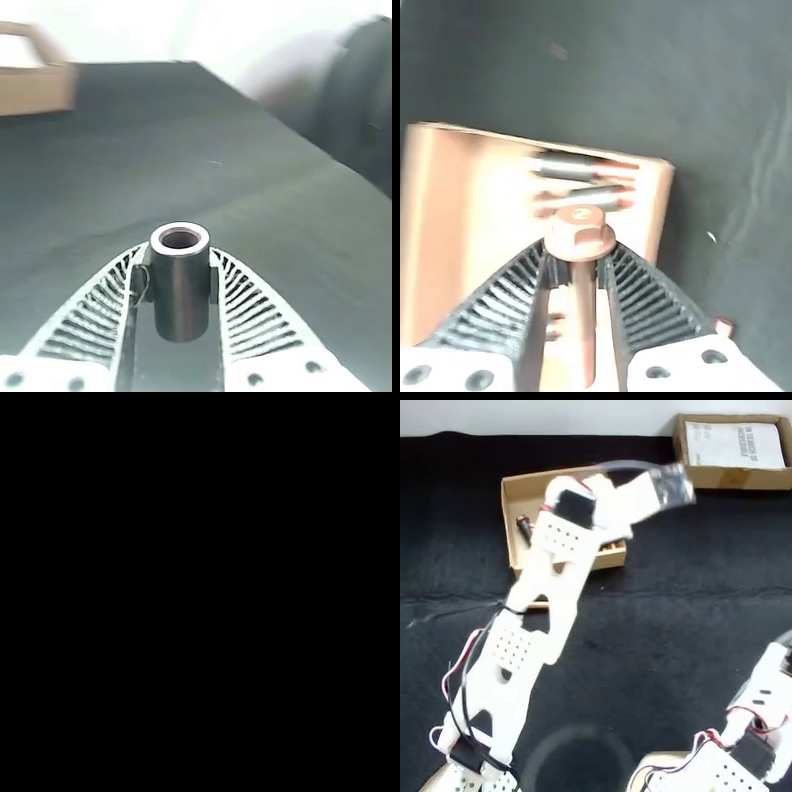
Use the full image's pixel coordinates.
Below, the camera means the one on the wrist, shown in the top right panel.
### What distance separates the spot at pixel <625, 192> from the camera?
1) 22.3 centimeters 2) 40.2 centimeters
1) 22.3 centimeters

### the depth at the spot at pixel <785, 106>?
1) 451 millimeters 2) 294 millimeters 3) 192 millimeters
3) 192 millimeters

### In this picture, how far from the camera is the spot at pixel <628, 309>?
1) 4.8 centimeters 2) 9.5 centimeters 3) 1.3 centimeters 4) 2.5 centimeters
2) 9.5 centimeters

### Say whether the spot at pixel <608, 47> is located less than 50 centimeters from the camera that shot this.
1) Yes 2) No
1) Yes

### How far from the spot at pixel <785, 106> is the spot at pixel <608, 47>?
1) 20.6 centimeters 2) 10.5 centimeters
2) 10.5 centimeters

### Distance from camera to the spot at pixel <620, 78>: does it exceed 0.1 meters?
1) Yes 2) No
1) Yes

